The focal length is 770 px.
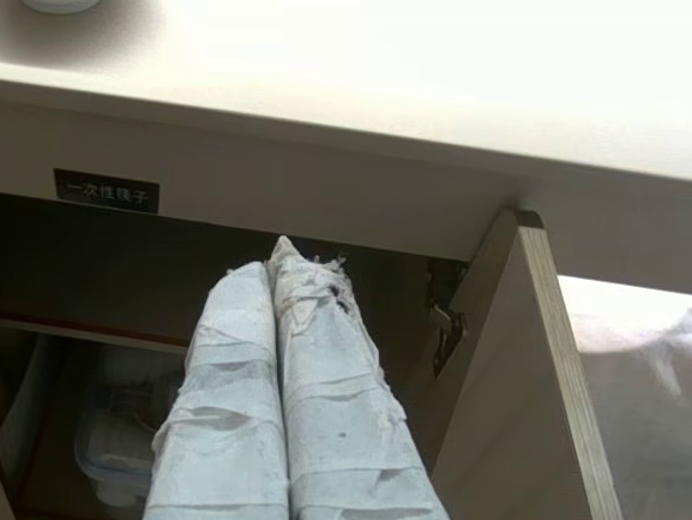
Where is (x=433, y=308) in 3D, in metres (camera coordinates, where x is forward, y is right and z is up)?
(0.555, 0.059, -0.034)

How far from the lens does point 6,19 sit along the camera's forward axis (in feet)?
1.393

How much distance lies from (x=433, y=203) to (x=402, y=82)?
0.072m

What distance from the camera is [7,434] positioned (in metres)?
0.927

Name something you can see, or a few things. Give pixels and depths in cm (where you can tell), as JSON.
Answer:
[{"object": "clear lidded box", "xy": [115, 431]}, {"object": "red-edged shelf", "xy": [61, 330], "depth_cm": 79.8}, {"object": "beige counter", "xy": [350, 35], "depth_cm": 47.5}]

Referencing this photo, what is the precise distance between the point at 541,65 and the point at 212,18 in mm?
195

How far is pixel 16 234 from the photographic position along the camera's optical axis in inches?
33.09

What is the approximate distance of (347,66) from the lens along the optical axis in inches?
17.95

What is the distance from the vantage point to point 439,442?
547 mm

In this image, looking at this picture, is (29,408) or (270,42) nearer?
(270,42)

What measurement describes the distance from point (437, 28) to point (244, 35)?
12.0 cm

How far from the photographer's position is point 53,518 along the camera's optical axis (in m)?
1.022

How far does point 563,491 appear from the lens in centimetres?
38.5

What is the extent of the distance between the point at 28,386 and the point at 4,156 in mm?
621

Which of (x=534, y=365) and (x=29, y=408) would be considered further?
(x=29, y=408)

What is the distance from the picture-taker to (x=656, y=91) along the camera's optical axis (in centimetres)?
49.7

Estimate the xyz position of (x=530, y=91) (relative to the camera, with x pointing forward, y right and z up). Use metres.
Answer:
(0.473, 0.102, 0.094)

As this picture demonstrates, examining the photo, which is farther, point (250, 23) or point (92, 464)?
point (92, 464)
